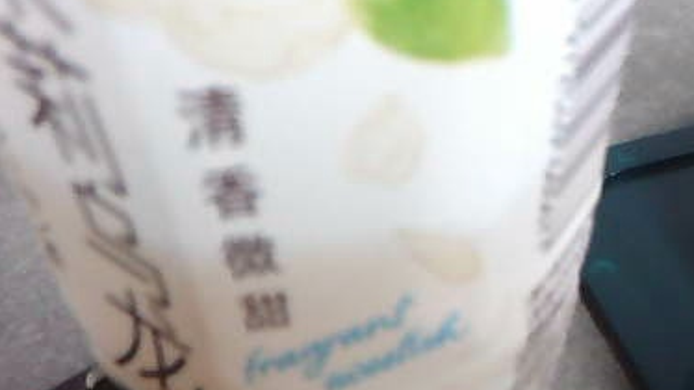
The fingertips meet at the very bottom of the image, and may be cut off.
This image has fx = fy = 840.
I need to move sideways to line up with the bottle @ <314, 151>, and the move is 1.1 cm left.
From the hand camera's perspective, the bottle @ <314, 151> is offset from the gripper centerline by 5.1 cm up.
